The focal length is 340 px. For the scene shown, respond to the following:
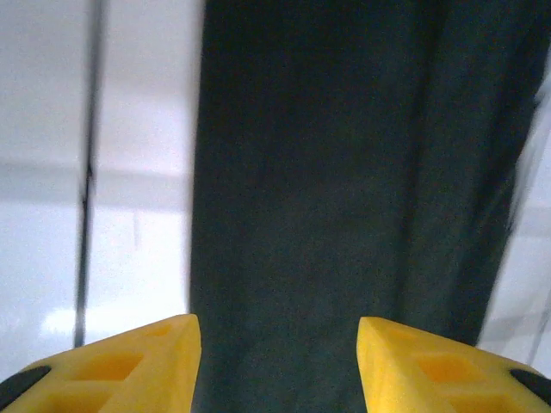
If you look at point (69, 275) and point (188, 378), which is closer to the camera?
point (188, 378)

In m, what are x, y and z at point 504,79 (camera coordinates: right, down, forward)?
(0.151, -0.085, 0.221)

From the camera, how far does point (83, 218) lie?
0.138m

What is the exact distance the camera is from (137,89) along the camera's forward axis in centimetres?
13.5

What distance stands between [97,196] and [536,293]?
370 millimetres

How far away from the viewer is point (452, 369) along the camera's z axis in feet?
0.234

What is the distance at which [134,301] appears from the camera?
0.510ft

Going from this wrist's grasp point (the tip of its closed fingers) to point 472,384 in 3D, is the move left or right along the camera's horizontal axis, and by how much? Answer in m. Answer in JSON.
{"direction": "right", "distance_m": 0.034}

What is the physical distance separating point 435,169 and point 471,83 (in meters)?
0.056

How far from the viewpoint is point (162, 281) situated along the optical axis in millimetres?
159

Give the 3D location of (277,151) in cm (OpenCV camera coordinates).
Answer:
(0.2, -2.7, 16.4)

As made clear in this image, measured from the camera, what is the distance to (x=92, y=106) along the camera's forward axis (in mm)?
130

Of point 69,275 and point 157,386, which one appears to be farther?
point 69,275

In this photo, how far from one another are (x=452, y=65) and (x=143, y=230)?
19.3cm

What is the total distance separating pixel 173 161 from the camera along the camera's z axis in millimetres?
147

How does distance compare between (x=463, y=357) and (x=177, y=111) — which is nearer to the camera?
(x=463, y=357)

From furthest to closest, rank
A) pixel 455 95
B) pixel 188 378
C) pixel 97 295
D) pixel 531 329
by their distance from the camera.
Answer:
pixel 531 329, pixel 455 95, pixel 97 295, pixel 188 378

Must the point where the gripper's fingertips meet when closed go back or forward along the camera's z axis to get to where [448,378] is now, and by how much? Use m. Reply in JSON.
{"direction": "back", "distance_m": 0.022}

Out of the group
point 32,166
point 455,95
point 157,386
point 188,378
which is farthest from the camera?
point 455,95

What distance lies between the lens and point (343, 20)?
0.162 m

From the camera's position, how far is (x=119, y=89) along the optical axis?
0.132 meters

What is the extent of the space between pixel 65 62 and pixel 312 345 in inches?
7.36

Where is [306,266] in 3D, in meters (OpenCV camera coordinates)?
(0.018, 0.032, 0.188)

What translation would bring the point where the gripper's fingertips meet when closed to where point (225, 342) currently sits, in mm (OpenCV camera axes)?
(-27, 36, 83)

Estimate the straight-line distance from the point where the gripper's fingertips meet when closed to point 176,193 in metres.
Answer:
0.083

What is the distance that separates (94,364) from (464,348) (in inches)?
3.03

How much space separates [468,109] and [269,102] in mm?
138
